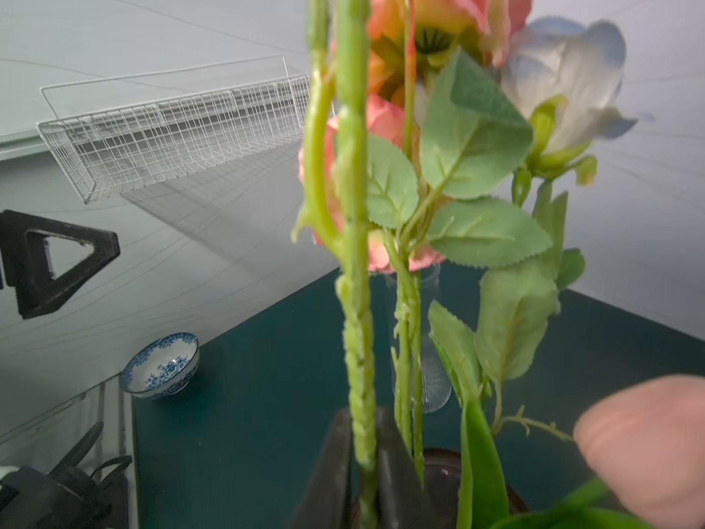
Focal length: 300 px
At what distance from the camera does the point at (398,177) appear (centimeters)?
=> Around 11.2 centimeters
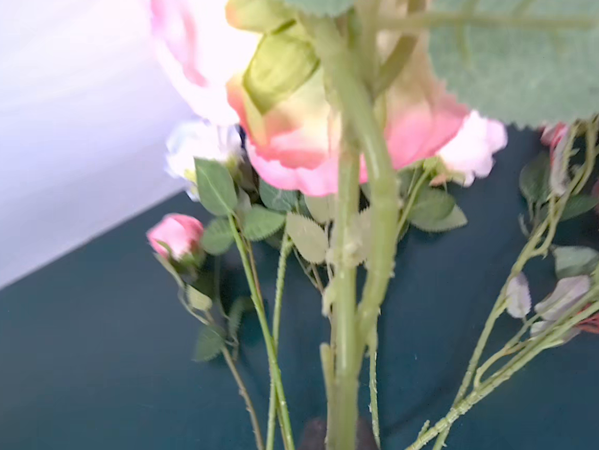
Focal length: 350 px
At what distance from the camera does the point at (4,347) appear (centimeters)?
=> Around 49.8 centimeters
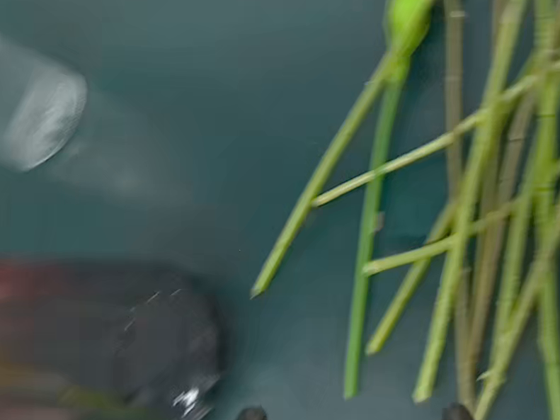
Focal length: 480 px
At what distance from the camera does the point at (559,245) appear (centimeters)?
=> Around 21.6 centimeters
